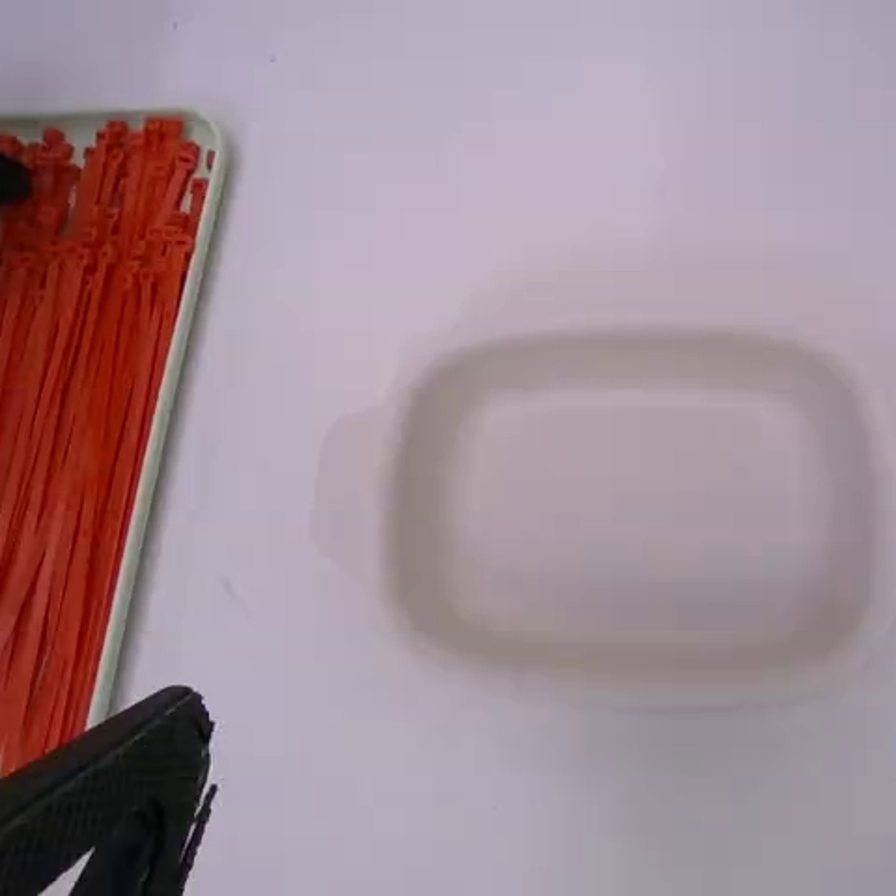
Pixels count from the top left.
Q: How far to the side of the end effector does the empty dish seen at x=637, y=506 lie (centimeters)?
A: 3.3 cm right
Q: Determine if the end effector, advanced 30 cm along its pointing direction, would still be short of the empty dish seen at x=637, y=506. Answer yes or no.
A: no
